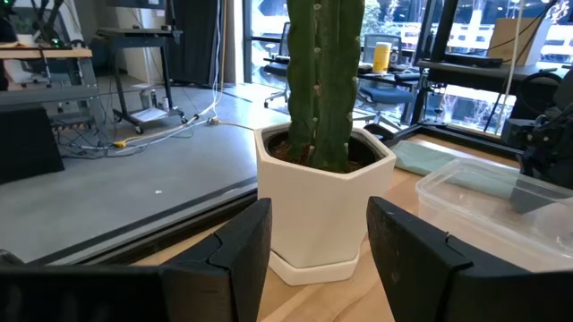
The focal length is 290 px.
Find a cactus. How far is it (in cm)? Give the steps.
Location: (324, 80)
Opposite edges: (288, 85), (355, 85)
Size in pixels = 355 - 288 = 67 px
Actual size ≈ 5.9 cm
Depth = focal length · actual size / size in pixels = 290 · 5.9 / 67 = 25.5 cm
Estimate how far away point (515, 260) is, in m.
0.30
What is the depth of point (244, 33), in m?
3.96
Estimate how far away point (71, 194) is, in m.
1.77
